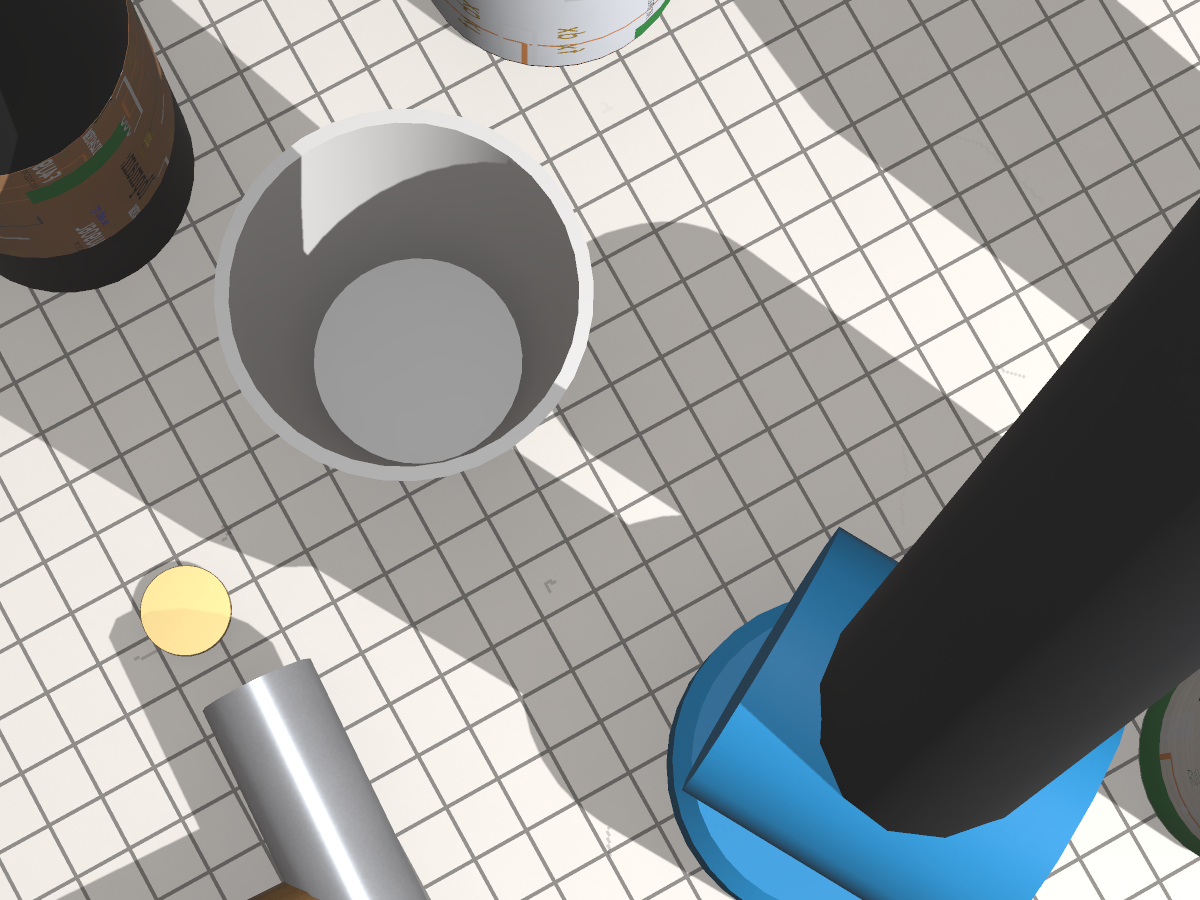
[request] How far from the camera would you say the spot at pixel (55,847) is (cm)? No need to be exact.
[reply] I'd estimate 66 cm.
[request] Estimate the camera's range to the coin at (185,610). I need it in cm. No need to be exact.
[reply] It's roughly 66 cm from the lens.
[request] From this vantage point, how far off is the spot at pixel (594,59) (cm)? No need to be exact.
[reply] Somewhere near 68 cm.
[request] What is the depth value of the cup at (403,294) (cm)? No need to be exact.
[reply] The depth is 67 cm.
[request] I'd like to know the distance between the coin at (185,610) and the cup at (403,294). I need it in cm. No need to be exact.
[reply] Estimated: 9 cm.
[request] i need the depth for the spot at pixel (982,443)
I need it in cm. No need to be exact.
[reply] Looks like 68 cm.
